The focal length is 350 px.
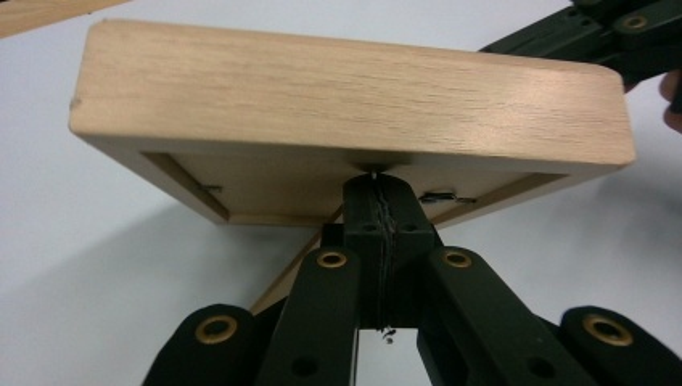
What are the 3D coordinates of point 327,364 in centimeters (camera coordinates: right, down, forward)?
(-0.2, 2.3, 4.7)

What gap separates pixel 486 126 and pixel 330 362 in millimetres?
57

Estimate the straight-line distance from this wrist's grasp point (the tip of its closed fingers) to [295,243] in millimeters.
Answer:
77

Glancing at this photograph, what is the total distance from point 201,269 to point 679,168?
324mm

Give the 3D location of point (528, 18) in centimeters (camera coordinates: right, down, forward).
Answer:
(19.5, -18.3, 36.1)

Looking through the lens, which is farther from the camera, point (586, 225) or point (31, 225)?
point (586, 225)

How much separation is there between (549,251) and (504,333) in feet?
0.56

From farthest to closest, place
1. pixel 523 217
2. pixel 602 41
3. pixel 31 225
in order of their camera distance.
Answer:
pixel 523 217 → pixel 31 225 → pixel 602 41

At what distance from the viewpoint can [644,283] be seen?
18.9 cm

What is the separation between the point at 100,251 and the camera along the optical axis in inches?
6.53

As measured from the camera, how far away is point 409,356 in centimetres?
15.4

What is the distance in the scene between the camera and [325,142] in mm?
77

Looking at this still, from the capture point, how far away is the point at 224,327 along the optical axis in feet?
0.19

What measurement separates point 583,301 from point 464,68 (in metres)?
0.17

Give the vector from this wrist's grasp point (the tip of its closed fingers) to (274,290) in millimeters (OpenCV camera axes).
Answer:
(-41, 38, 50)

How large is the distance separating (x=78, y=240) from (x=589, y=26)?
231 millimetres

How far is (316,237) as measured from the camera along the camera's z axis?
174mm

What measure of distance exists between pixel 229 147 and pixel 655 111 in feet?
1.17

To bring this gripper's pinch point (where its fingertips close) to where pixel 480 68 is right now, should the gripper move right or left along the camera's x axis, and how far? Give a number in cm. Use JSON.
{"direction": "right", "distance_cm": 2.1}

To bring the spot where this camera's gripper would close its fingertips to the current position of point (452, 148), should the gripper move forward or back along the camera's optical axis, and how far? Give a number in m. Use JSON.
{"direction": "back", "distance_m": 0.034}

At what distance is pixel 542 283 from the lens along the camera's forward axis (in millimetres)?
183

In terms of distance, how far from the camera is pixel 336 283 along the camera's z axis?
0.06m

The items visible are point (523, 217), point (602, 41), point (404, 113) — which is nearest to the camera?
point (404, 113)

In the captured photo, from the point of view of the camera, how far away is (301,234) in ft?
0.60

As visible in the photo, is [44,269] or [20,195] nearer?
[44,269]

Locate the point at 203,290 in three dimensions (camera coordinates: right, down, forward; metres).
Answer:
(-0.064, 0.045, 0.161)

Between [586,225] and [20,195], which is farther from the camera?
[586,225]
